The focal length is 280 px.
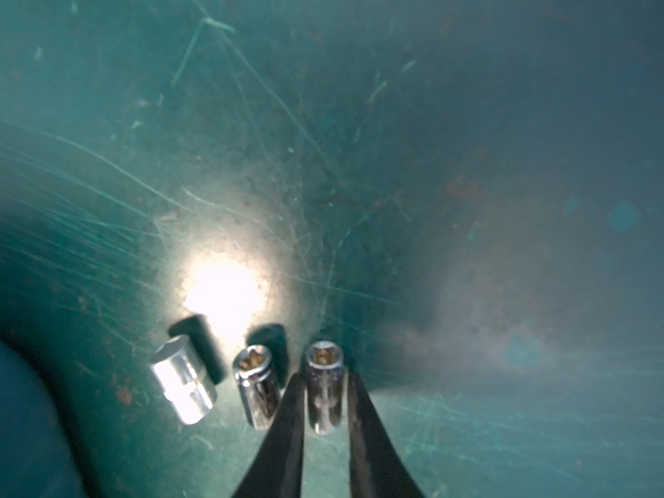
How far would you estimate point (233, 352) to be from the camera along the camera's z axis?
9.3 cm

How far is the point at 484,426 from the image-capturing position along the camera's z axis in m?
0.103

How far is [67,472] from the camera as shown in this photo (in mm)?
94

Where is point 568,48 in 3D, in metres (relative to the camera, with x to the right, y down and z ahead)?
(0.055, -0.044, 0.068)

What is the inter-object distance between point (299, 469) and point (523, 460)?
0.084m

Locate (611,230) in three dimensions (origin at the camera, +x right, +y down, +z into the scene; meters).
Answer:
(0.077, -0.005, 0.081)

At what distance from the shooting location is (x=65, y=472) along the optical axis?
0.094 meters

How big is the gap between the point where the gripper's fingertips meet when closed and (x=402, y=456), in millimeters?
40

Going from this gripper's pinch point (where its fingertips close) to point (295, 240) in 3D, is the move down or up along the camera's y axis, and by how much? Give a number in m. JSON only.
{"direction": "up", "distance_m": 0.051}

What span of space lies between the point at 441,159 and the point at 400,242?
0.076 ft

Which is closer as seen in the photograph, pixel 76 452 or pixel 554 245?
pixel 554 245

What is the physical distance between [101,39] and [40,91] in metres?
0.022

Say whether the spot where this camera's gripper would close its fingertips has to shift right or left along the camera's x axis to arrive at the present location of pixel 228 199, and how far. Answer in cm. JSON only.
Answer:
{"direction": "left", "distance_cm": 2.5}

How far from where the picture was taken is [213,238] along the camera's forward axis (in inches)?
3.18

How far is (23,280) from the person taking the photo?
3.31 inches

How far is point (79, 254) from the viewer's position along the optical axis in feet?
0.268

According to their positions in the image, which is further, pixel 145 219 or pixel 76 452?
pixel 76 452

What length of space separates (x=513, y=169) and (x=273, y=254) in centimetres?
6.9

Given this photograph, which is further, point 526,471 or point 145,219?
point 526,471

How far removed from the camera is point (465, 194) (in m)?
0.078

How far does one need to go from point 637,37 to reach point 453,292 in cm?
7.0

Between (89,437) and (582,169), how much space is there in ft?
0.602

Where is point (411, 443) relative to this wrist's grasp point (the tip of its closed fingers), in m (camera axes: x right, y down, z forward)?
(0.033, 0.018, 0.009)

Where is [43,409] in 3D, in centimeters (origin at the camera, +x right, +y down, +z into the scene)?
(-9.5, 4.9, 8.8)

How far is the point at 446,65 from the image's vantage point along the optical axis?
0.224 feet
